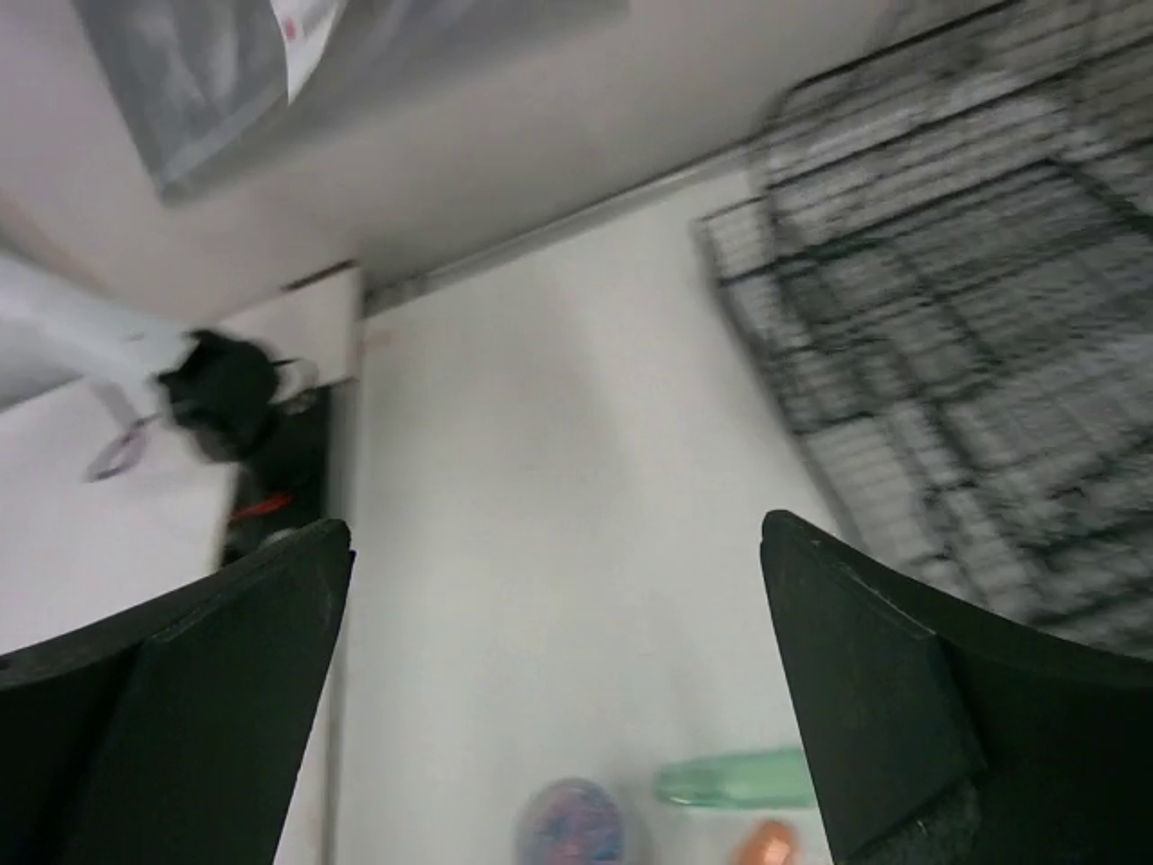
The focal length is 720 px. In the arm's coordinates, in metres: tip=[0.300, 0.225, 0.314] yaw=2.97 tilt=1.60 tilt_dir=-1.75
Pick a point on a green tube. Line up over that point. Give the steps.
Green tube: at (753, 779)
Where the gripper would land: (729, 843)
Error right in the image ≈ 0.018 m
Error up in the image ≈ 0.025 m
Image right, in the arm's axes = (cos(yaw), sin(yaw)) = (cos(2.97), sin(2.97)) = (-0.985, 0.171)
Image up, in the arm's axes = (-sin(yaw), cos(yaw)) = (-0.171, -0.985)
Move = error right × image right + error up × image up = 0.018 × (-0.985, 0.171) + 0.025 × (-0.171, -0.985) = (-0.022, -0.022) m
Goal = tip + move = (0.300, 0.225) + (-0.022, -0.022) = (0.278, 0.203) m
Distance to move = √((-0.022)² + (-0.022)²) = 0.031 m
Lined up already (within 0.02 m)? 0.031 ≥ 0.02, so no
